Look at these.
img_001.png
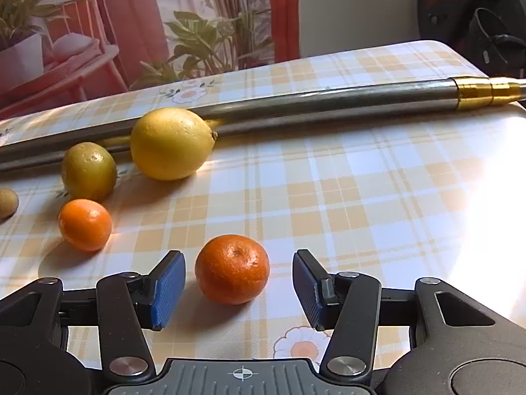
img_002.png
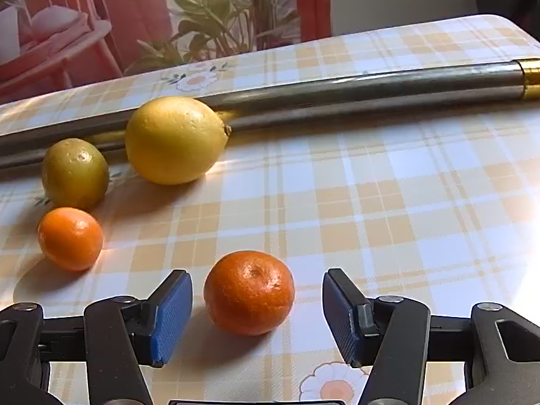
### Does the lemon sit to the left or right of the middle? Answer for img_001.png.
left

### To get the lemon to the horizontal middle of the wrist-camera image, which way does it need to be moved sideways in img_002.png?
right

